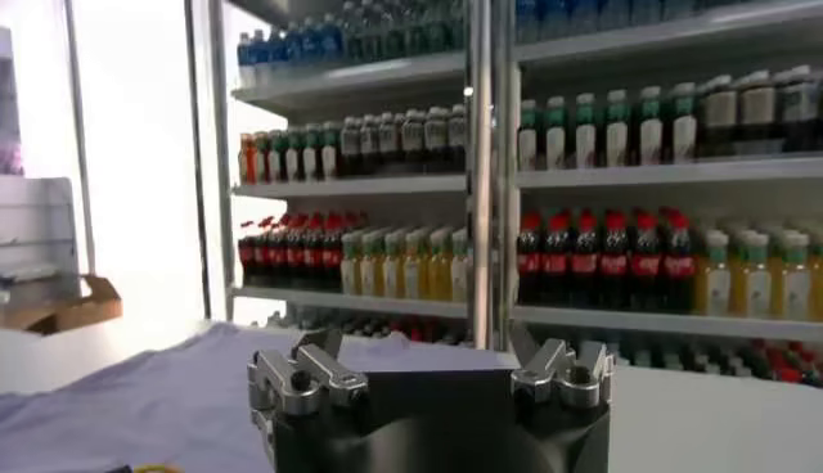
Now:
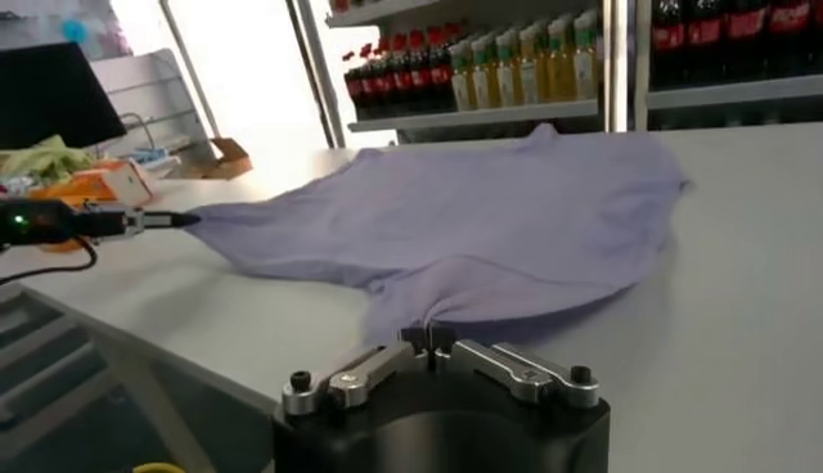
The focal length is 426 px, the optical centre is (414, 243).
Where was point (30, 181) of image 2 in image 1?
out of view
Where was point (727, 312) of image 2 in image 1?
out of view
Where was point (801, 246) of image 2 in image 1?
out of view
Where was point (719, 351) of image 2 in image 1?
out of view
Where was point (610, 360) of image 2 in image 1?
out of view
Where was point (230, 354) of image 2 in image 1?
out of view
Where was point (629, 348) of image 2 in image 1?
out of view
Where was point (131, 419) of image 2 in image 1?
out of view
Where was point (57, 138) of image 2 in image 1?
out of view
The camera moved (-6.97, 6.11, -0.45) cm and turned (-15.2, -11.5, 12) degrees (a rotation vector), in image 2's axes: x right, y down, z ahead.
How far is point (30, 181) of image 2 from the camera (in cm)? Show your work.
Same point in image 1: out of view, so can't triangulate
Depth ≈ 109.6 cm
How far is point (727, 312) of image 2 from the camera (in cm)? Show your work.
Same point in image 1: out of view, so can't triangulate
Depth ≈ 29.6 cm
